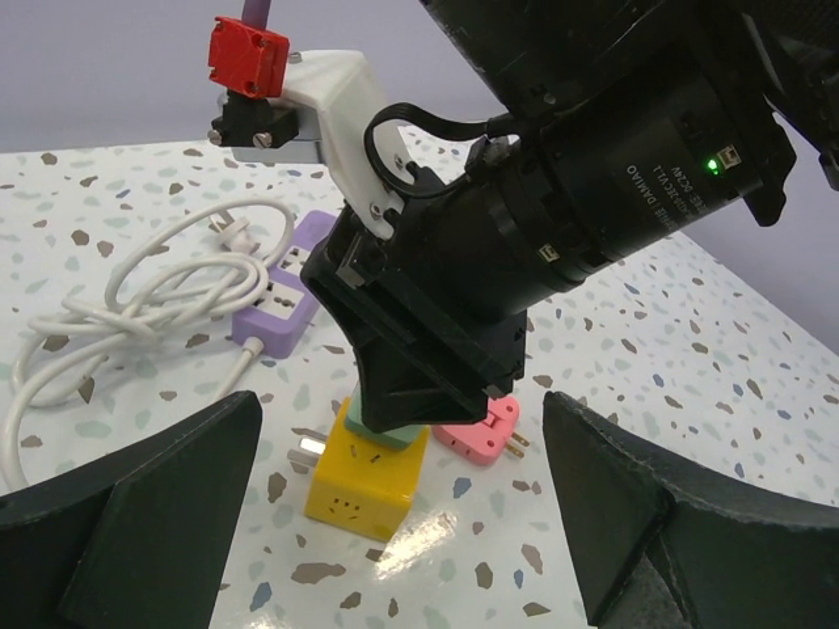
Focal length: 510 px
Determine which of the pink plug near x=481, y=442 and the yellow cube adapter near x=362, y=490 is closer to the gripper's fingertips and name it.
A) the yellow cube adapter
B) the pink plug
A
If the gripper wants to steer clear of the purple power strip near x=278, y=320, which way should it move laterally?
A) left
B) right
B
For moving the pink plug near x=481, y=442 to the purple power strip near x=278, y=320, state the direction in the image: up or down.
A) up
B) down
A
